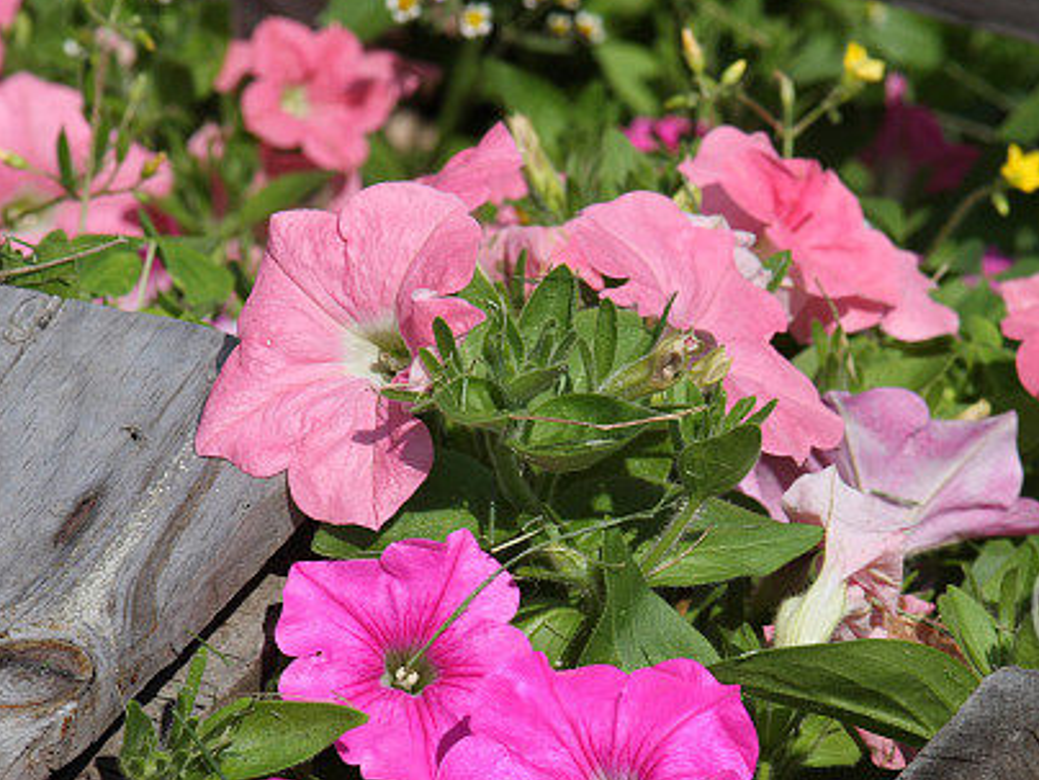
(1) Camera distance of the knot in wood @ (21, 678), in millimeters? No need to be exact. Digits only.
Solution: 596
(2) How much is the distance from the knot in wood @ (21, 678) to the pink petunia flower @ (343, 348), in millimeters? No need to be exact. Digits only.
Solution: 105
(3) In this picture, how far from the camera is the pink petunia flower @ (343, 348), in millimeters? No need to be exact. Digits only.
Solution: 649
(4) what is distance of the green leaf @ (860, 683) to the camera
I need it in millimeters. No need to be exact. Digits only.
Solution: 621
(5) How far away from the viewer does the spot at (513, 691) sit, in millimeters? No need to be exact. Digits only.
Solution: 590
